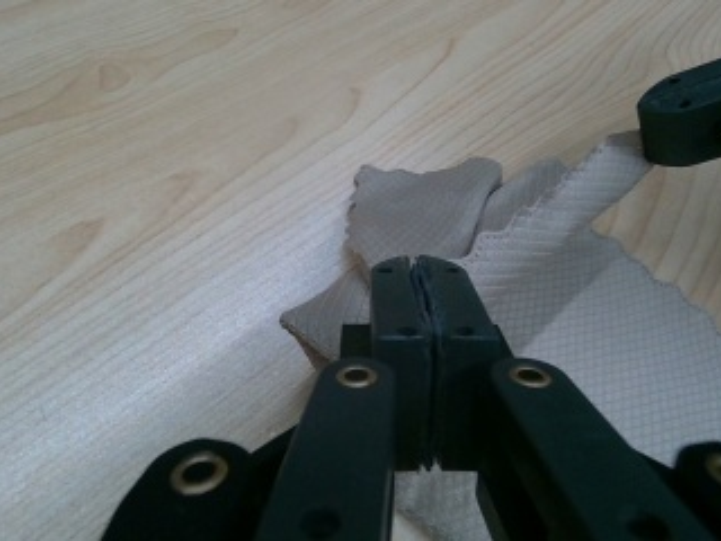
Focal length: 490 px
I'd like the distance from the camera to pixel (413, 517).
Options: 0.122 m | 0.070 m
0.122 m
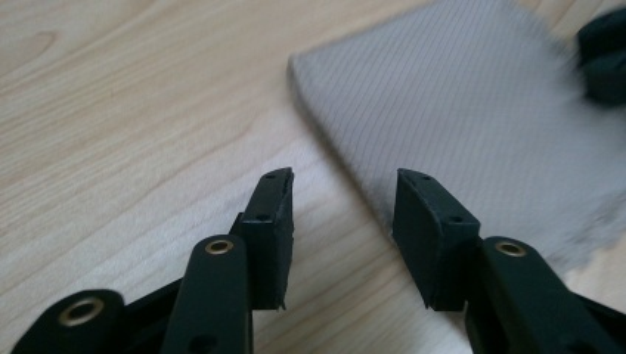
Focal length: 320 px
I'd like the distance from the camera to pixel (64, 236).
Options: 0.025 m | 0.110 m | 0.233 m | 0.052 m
0.110 m
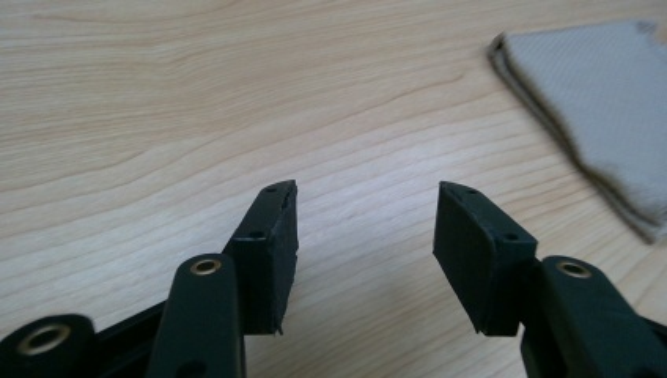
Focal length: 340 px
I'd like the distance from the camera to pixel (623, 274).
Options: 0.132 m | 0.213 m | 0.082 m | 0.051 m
0.132 m
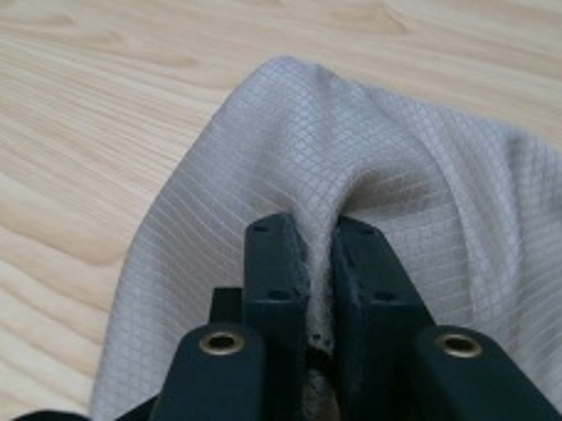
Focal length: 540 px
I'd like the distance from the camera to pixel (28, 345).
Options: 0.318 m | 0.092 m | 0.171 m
0.171 m
